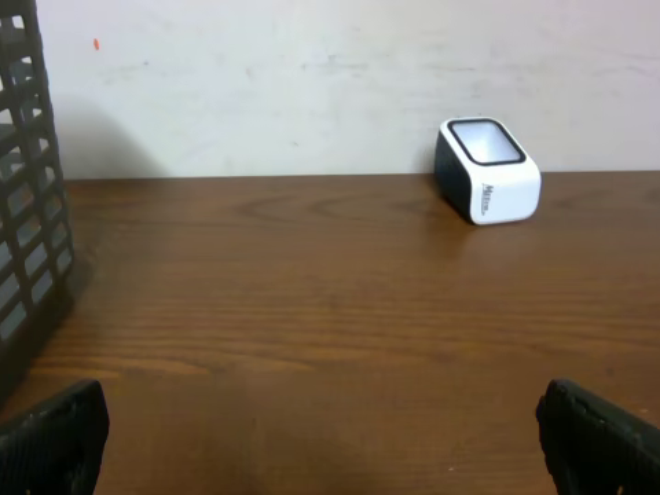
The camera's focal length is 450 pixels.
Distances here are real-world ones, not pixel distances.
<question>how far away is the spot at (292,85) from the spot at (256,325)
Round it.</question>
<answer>about 0.33 m</answer>
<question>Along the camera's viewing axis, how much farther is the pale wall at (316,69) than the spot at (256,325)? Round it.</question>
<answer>about 0.19 m</answer>
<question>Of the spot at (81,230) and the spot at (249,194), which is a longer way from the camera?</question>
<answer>the spot at (249,194)</answer>
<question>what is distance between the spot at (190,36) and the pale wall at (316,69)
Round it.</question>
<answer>about 0.15 m</answer>
